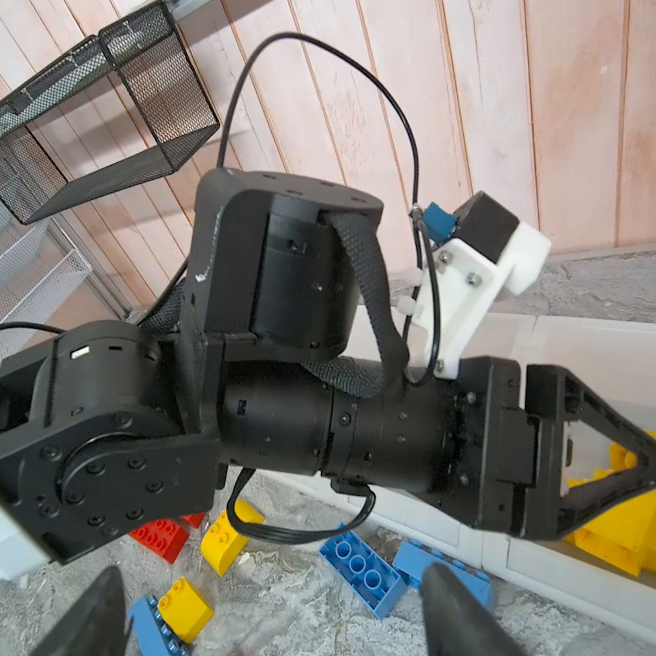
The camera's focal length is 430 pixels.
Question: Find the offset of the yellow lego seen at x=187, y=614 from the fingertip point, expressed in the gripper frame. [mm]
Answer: 71 millimeters to the left / 282 millimeters down / 177 millimeters forward

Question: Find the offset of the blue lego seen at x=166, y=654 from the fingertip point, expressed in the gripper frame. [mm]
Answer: 82 millimeters to the left / 282 millimeters down / 145 millimeters forward

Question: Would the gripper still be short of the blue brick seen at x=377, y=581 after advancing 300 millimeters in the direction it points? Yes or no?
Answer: no

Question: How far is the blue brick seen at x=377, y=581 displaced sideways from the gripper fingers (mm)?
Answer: 84 millimeters to the right

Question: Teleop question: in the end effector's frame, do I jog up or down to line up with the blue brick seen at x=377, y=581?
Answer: down

